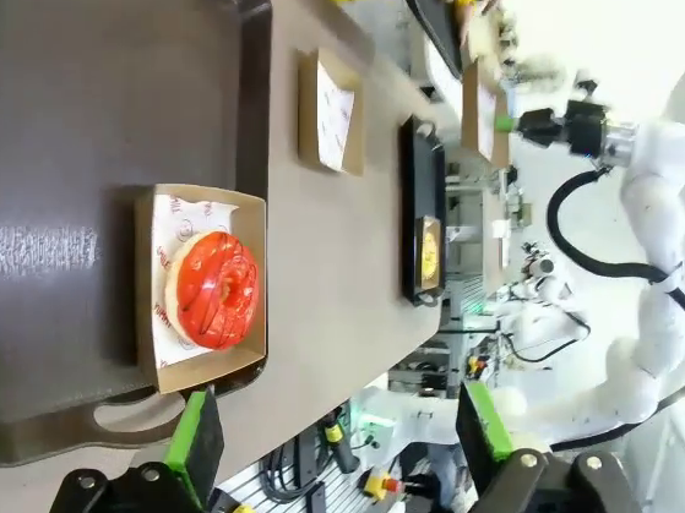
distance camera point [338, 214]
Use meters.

Roughly 0.61 m

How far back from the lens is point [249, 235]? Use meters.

Roughly 0.39 m

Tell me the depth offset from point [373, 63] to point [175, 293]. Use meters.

Roughly -0.43 m

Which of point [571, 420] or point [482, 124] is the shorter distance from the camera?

Point [482, 124]

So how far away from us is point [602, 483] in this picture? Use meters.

Roughly 0.08 m

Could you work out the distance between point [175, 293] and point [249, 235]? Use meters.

Roughly 0.10 m

